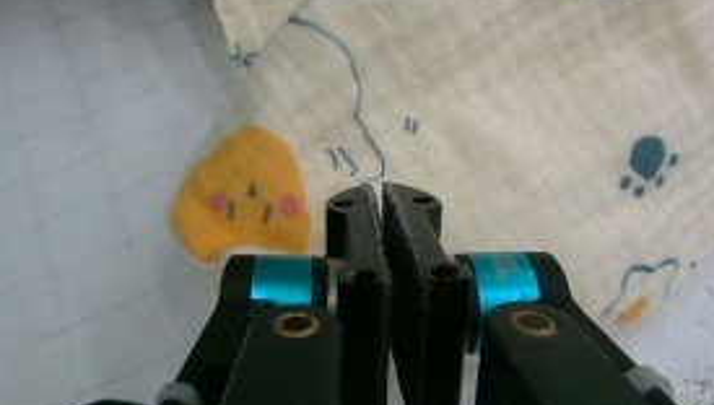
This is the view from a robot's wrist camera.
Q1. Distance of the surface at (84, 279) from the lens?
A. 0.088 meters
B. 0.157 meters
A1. B

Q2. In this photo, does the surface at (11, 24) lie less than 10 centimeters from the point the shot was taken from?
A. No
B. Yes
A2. A

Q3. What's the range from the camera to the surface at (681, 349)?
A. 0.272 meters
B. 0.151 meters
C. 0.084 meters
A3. B

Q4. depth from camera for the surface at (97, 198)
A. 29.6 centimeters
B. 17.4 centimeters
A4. B

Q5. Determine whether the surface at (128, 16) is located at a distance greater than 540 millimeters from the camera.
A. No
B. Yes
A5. A

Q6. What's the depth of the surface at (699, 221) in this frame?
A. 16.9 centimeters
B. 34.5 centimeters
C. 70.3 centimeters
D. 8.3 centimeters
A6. A

